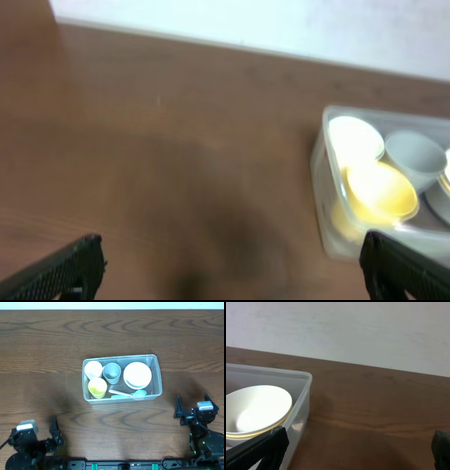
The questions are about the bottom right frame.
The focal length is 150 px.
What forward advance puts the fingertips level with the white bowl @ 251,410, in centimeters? approximately 15.4 centimeters
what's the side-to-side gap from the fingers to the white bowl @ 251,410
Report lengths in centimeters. left 19.2 centimeters
